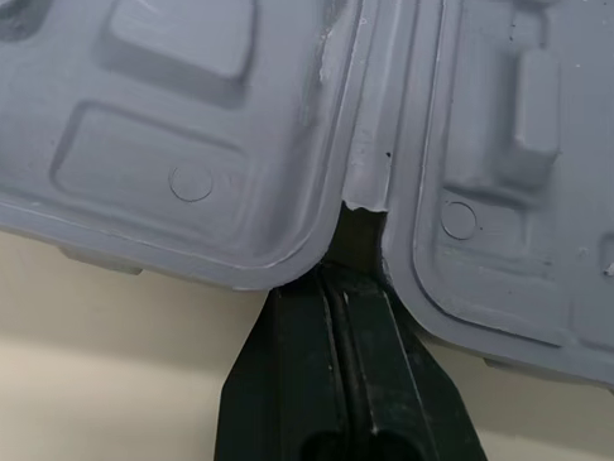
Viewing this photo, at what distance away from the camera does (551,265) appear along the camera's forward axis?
10.1 cm

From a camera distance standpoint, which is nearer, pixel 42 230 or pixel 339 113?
pixel 42 230

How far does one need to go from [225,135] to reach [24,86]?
0.037 m

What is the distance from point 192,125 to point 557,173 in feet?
0.252

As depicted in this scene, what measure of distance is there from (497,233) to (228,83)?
6.0 centimetres

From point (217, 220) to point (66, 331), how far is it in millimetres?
36

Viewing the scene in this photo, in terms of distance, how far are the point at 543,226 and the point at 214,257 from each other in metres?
0.069

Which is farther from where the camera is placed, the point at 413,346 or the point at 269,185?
the point at 269,185

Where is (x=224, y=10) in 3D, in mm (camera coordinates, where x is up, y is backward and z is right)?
(44, -99, -17)

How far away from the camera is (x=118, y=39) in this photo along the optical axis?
3.59 inches

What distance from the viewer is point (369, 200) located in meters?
0.082

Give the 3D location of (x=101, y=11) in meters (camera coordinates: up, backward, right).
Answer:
(0.042, -0.092, -0.039)

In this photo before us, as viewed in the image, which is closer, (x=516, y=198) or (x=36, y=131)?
(x=36, y=131)

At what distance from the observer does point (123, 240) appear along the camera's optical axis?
0.225 feet

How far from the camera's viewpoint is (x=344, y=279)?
0.082 metres

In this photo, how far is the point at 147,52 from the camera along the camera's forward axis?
0.301ft

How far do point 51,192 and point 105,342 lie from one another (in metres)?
0.030

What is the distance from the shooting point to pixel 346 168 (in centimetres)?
8.5

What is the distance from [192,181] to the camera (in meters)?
0.090

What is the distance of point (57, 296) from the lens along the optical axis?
91 millimetres

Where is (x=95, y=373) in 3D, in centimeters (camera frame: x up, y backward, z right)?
(-2.7, -9.0, -4.0)
